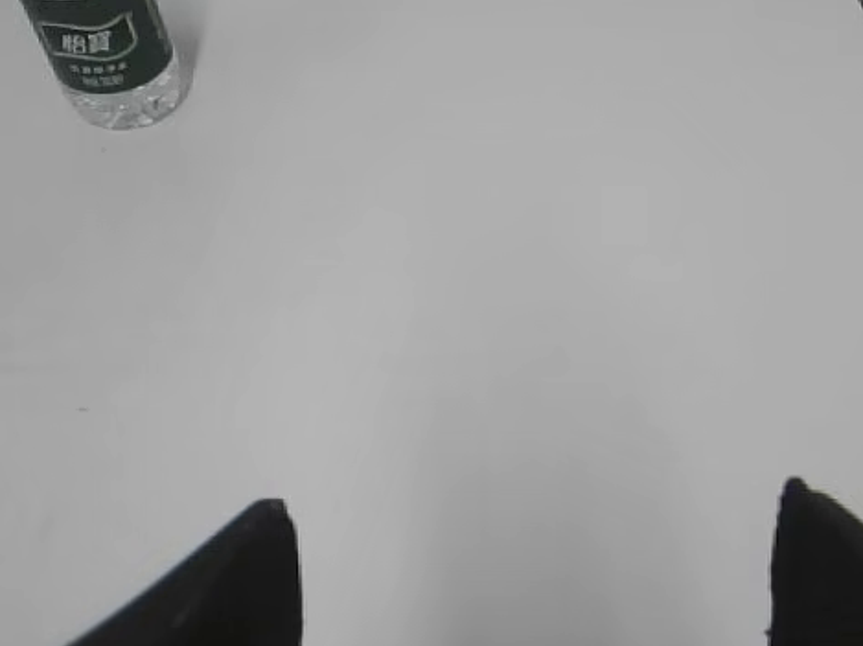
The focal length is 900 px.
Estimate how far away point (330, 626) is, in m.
0.33
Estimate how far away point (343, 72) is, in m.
0.51
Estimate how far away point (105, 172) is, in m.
0.46
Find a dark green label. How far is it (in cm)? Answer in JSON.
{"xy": [94, 39], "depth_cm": 43.8}
